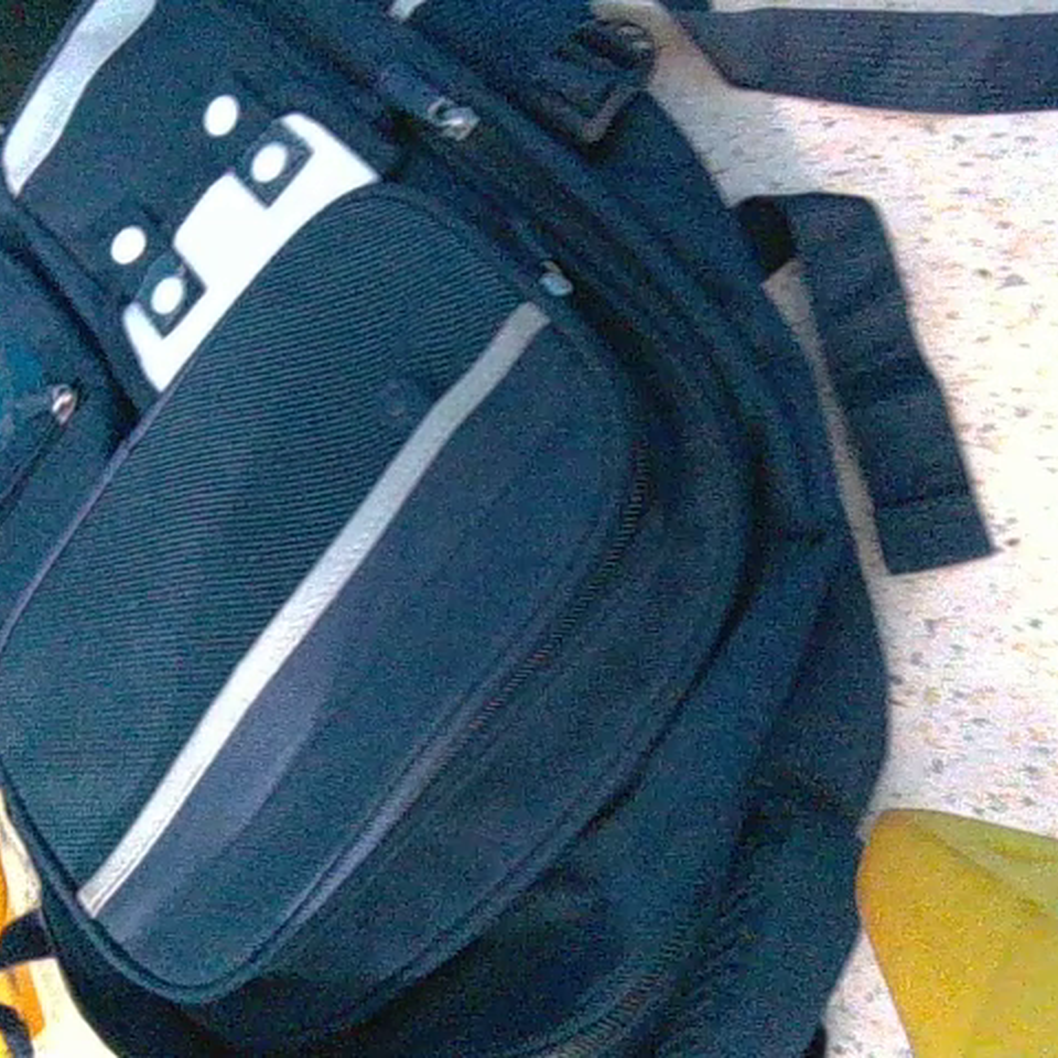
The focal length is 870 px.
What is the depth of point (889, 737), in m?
0.211
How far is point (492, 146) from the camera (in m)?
0.257
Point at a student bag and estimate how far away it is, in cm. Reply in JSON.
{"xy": [369, 596], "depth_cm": 22.8}
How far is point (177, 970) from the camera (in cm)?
24.9
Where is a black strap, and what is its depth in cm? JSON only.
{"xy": [876, 397], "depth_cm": 22.8}
